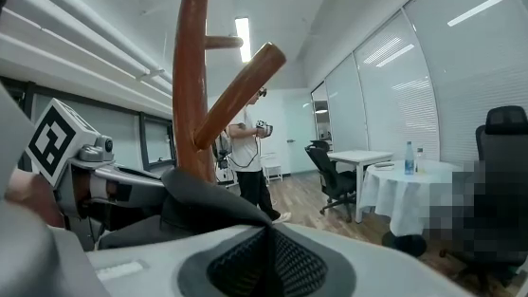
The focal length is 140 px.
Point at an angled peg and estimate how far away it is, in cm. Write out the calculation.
Location: (242, 95)
Edge pixels: (226, 89), (244, 105)
Span in the image = √((244 − 226)² + (105 − 89)²) = 24 px
Actual span ≈ 1.6 cm
Depth = focal length × actual span / span in the image = 140 × 1.6 / 24 = 9.3 cm
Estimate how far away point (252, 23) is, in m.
2.28
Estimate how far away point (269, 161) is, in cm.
405.3
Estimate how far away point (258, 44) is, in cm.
297.9
